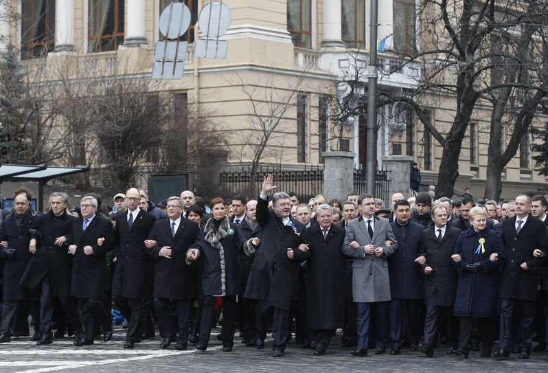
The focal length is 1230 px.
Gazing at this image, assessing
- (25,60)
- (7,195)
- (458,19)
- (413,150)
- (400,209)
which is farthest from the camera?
(413,150)

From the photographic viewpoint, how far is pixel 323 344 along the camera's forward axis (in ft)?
52.2

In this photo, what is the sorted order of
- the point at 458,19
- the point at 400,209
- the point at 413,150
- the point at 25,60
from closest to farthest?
the point at 400,209 → the point at 458,19 → the point at 25,60 → the point at 413,150

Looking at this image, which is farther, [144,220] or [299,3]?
[299,3]

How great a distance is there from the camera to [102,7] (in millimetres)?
43998

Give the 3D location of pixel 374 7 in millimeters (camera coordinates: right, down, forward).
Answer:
(2063, -3661, 25124)

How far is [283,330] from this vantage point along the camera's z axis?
51.7ft

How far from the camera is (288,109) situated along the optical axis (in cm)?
4059

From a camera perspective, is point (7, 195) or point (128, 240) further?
point (7, 195)

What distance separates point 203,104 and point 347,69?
5.19 m

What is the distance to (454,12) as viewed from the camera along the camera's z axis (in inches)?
1257

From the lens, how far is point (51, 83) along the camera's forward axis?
1342 inches

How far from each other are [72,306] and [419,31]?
21425 mm

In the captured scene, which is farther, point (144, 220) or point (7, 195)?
point (7, 195)

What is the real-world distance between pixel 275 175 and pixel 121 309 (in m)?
18.0

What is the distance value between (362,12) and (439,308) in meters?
29.7

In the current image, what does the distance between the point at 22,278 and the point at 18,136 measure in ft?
52.8

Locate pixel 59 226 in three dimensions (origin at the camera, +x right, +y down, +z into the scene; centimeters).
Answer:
(-300, 56, 1711)

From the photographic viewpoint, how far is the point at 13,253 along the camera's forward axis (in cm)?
1733

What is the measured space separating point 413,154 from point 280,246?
31234 mm

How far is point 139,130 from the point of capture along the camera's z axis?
3416 cm

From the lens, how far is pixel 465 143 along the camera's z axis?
164 feet

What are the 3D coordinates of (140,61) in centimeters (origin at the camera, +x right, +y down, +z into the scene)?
(-446, -417, 4087)
